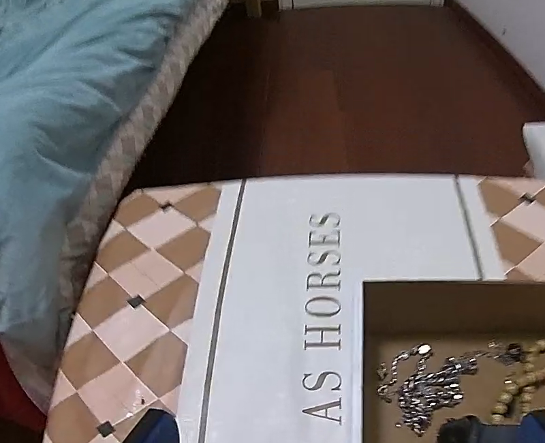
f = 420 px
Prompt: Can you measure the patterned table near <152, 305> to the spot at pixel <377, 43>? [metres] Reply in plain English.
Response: A straight line from the patterned table near <152, 305> to the spot at pixel <377, 43> would be 1.74 m long.

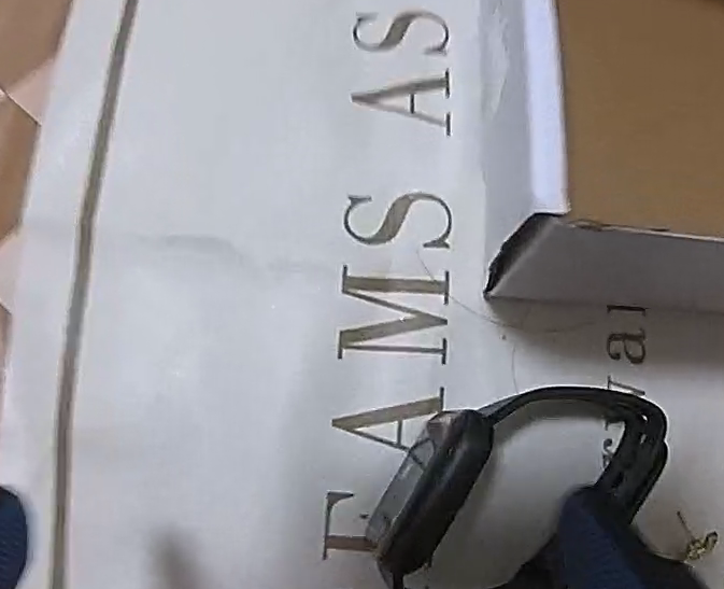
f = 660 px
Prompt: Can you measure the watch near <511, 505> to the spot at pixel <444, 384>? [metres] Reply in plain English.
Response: A straight line from the watch near <511, 505> to the spot at pixel <444, 384> would be 0.04 m long.

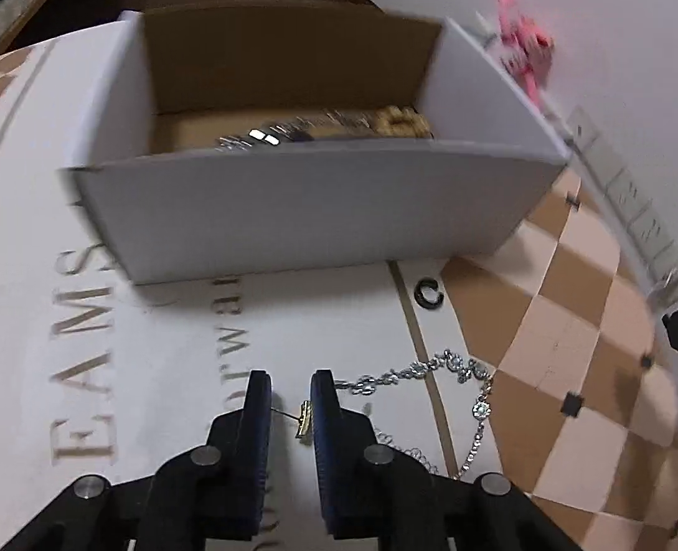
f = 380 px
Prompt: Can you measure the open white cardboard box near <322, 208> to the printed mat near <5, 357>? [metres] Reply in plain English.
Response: A straight line from the open white cardboard box near <322, 208> to the printed mat near <5, 357> would be 0.15 m long.

